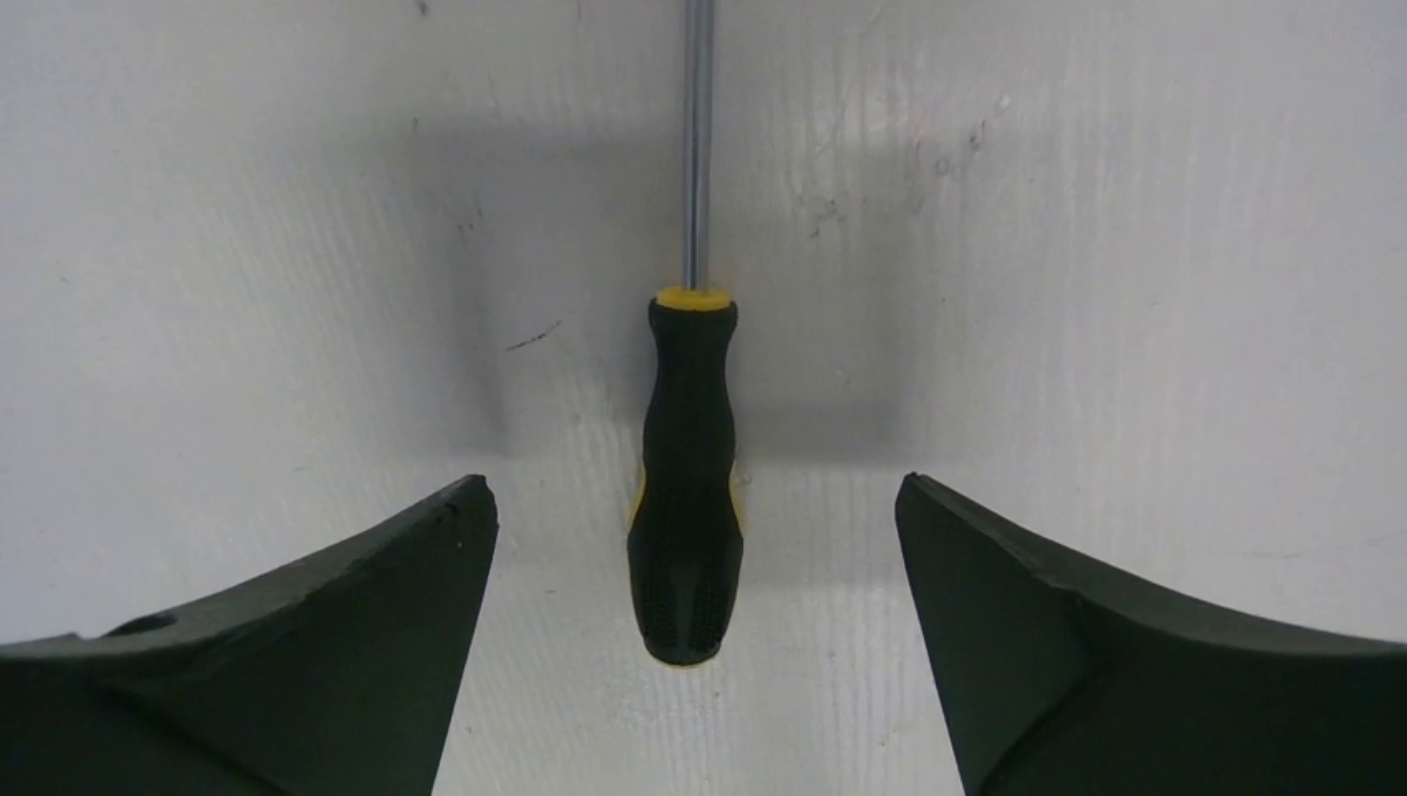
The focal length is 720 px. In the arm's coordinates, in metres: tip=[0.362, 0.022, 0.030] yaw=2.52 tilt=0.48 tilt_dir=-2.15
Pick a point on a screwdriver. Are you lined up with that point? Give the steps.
Screwdriver: at (686, 531)
Spot straight below the gripper: (698, 487)
Offset right in the image ≈ -0.003 m
Offset up in the image ≈ -0.007 m
Image right, in the arm's axes = (cos(yaw), sin(yaw)) = (cos(2.52), sin(2.52)) = (-0.813, 0.582)
Image up, in the arm's axes = (-sin(yaw), cos(yaw)) = (-0.582, -0.813)
Move = offset right · image right + offset up · image up = -0.003 · (-0.813, 0.582) + (-0.007) · (-0.582, -0.813) = (0.007, 0.004) m
New position = tip + move = (0.362, 0.022) + (0.007, 0.004) = (0.369, 0.026) m
Distance to move = √(0.007² + 0.004²) = 0.008 m
Lined up (within 0.02 m)? 0.008 < 0.02, so yes
